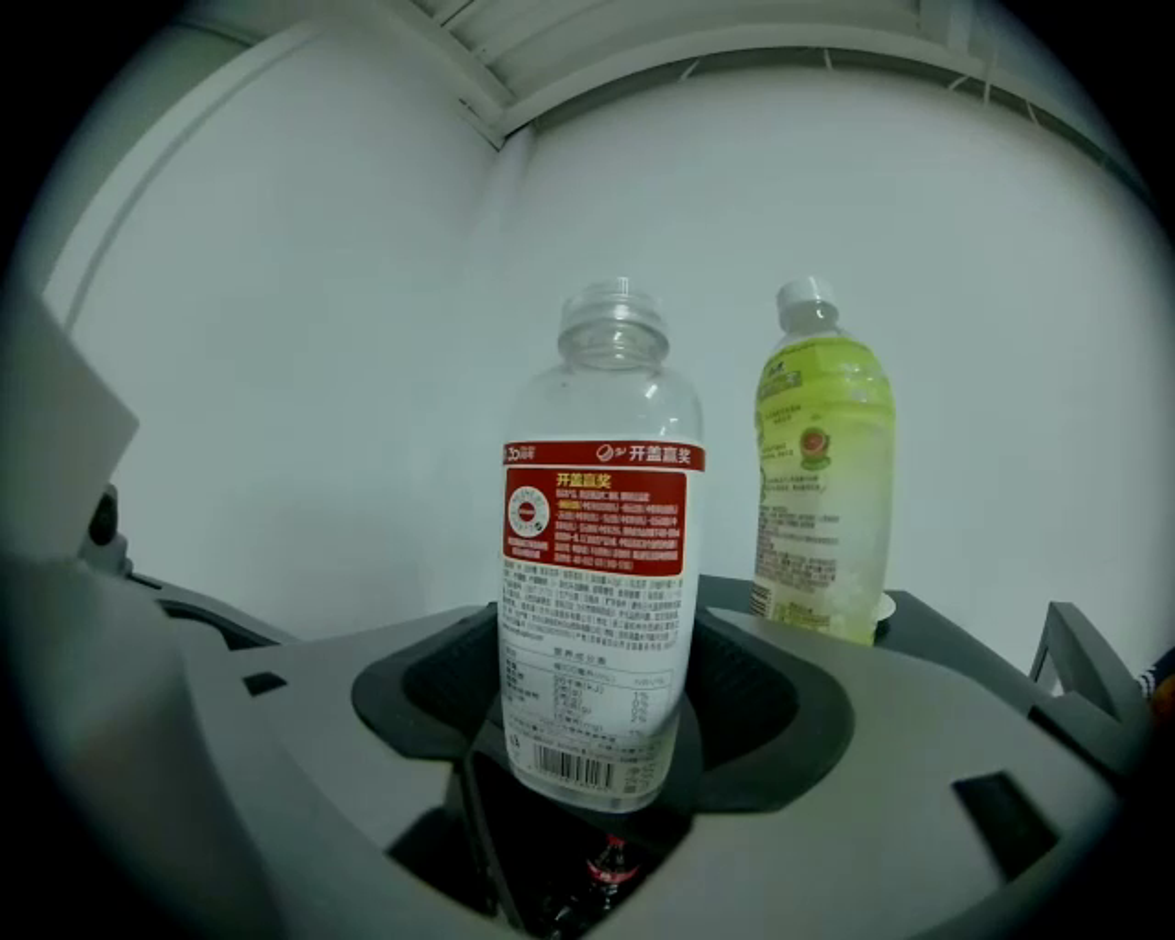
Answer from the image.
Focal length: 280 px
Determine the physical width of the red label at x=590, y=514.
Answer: 2.9 centimeters.
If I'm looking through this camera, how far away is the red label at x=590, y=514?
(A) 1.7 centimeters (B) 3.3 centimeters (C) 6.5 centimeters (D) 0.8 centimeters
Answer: (C)
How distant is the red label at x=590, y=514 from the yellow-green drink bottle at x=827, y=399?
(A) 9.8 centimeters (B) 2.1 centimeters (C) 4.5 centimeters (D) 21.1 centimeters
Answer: (A)
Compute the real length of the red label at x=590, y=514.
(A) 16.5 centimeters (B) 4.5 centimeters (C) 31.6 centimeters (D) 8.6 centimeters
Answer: (B)
